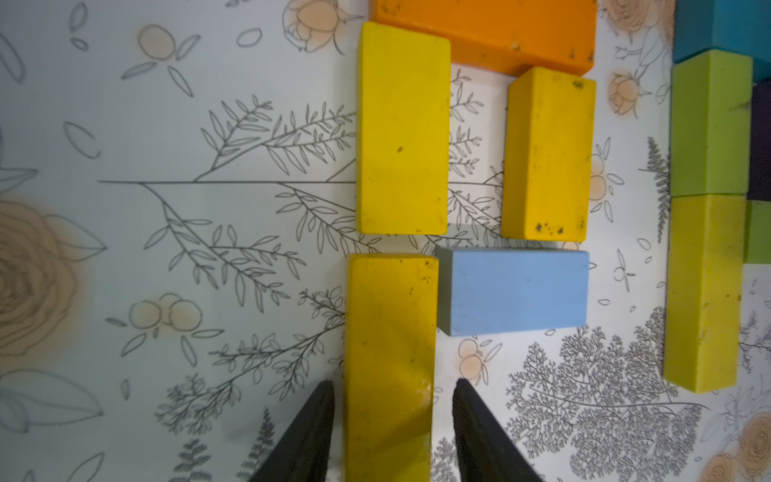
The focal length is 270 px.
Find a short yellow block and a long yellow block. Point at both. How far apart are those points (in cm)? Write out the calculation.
Short yellow block: at (547, 169), depth ≈ 10.0 cm
Long yellow block: at (392, 282), depth ≈ 8.5 cm
Offset in the image plane ≈ 6.8 cm
Depth offset = 10.0 − 8.5 = 1.5 cm
Straight-line distance = √(offset in the image plane² + depth offset²) = √(6.8² + 1.5²) = 7.0 cm
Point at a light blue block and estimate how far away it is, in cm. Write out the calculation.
Location: (504, 290)
Edges: (511, 249), (511, 331)
Apparent span = 331 − 249 = 82 px
Real span ≈ 2.8 cm
Depth = focal length × real span / apparent span = 270 × 2.8 / 82 = 9.2 cm
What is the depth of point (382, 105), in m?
0.08
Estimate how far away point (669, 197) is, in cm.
13.7
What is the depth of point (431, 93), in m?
0.09
